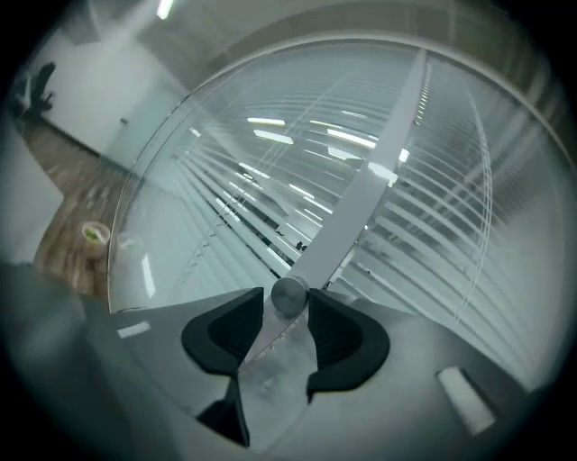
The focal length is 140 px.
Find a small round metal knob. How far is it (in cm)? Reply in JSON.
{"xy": [289, 296], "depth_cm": 8.3}
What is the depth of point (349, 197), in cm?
10.3
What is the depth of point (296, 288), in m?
0.084
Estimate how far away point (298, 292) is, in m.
0.083
